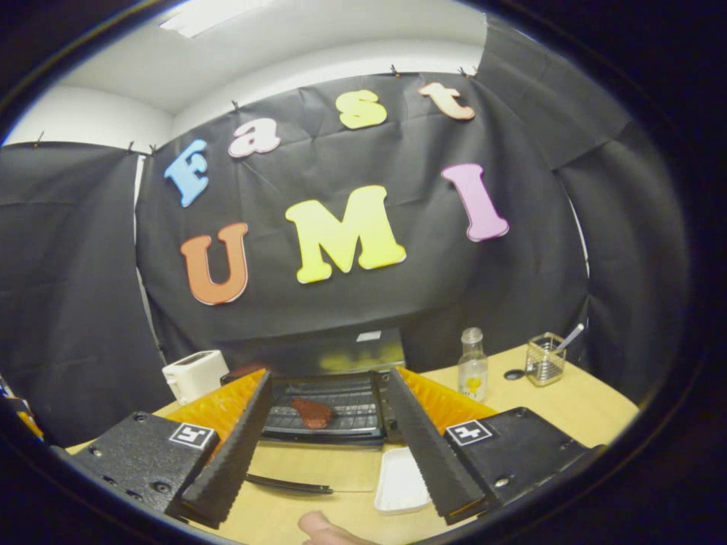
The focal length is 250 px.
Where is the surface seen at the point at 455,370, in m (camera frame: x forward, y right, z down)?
(0.632, 0.284, 0.322)

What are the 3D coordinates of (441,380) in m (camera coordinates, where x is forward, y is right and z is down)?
(0.591, 0.227, 0.333)

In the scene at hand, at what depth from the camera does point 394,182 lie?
768 mm

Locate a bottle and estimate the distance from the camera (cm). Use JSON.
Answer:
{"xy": [472, 367], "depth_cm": 39.9}

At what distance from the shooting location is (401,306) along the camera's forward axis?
73.1 cm

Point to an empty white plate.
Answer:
(402, 481)

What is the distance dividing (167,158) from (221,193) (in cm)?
49.2

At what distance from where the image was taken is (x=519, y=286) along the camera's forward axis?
2.316ft

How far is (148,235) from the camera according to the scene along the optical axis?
0.760 metres

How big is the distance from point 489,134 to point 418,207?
51.2 centimetres

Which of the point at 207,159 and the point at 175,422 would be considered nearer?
the point at 175,422

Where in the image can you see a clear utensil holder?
(546, 359)

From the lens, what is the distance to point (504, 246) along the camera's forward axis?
2.350 ft

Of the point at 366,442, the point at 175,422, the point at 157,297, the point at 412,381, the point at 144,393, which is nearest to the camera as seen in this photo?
the point at 175,422

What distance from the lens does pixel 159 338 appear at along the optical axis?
0.786m

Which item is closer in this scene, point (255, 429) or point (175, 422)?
point (175, 422)

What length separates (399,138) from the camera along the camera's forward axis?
30.48 inches

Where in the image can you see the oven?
(322,405)

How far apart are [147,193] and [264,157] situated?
0.662 meters

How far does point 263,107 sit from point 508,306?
1.379 m

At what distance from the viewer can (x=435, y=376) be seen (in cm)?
62.6
